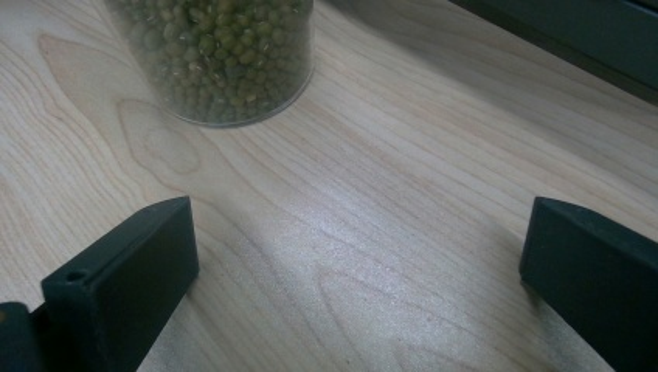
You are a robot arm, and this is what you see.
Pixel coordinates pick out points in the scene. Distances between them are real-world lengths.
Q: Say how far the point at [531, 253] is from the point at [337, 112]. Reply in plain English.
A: Around 7.0 cm.
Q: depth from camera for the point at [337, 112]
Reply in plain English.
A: 11.5 cm.
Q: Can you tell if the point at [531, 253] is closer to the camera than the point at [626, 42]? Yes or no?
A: Yes
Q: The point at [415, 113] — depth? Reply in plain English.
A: Depth: 11.4 cm.
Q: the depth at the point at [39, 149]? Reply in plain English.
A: Roughly 11.0 cm.
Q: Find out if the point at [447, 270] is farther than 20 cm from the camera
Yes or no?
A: No
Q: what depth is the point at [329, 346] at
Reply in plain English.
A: About 8.2 cm from the camera.
